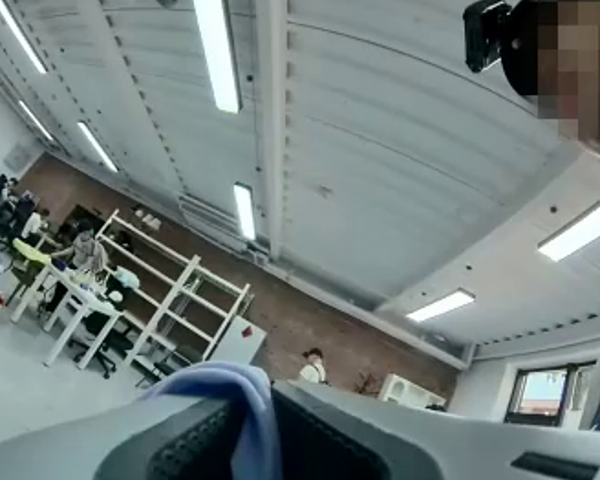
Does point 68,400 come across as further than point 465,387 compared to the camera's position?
No

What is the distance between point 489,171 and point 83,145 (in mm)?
6846

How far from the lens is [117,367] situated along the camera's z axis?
308.1cm

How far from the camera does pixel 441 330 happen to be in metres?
4.545

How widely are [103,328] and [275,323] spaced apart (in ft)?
9.087

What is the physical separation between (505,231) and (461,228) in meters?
0.510

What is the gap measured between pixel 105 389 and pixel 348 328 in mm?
3806

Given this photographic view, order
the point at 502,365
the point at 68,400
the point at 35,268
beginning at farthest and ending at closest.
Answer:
1. the point at 502,365
2. the point at 35,268
3. the point at 68,400

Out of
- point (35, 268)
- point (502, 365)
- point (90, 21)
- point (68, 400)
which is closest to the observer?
point (68, 400)

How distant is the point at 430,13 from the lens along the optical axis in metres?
1.239

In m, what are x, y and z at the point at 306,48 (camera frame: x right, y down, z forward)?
(0.074, -1.337, 1.735)

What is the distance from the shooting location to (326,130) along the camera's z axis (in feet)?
7.613

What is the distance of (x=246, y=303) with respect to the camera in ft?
14.842

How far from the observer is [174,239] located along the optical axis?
5006mm

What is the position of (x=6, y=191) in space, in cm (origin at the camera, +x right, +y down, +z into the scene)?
(-583.2, -106.2, 372.3)

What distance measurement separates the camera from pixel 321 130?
7.690ft

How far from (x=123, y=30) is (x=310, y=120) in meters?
2.152

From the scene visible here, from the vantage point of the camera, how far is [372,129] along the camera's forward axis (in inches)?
82.65

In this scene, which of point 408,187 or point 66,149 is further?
point 66,149

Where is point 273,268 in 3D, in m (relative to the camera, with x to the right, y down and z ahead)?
(-0.466, 0.504, 4.860)

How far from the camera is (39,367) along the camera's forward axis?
1673mm

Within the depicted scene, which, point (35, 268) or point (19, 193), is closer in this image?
point (35, 268)

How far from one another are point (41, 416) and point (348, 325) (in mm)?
4434
